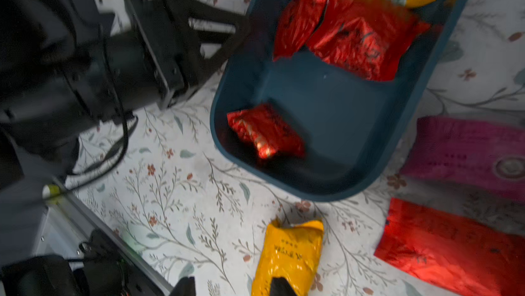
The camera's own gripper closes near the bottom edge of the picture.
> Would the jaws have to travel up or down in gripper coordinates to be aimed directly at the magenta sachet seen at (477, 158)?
Up
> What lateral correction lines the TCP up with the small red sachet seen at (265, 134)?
1.1 inches right
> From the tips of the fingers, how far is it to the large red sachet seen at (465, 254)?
Approximately 7.2 inches
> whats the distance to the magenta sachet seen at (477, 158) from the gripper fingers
Approximately 7.4 inches
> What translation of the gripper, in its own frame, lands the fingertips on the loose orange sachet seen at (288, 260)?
1.9 inches right, 2.9 inches down and 3.1 inches forward
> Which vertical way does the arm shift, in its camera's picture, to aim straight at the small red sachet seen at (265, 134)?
Up
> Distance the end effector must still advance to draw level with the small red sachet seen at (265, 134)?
Approximately 5.8 inches
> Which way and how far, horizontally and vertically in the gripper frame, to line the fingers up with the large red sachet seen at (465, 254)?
6.7 inches right and 1.4 inches down
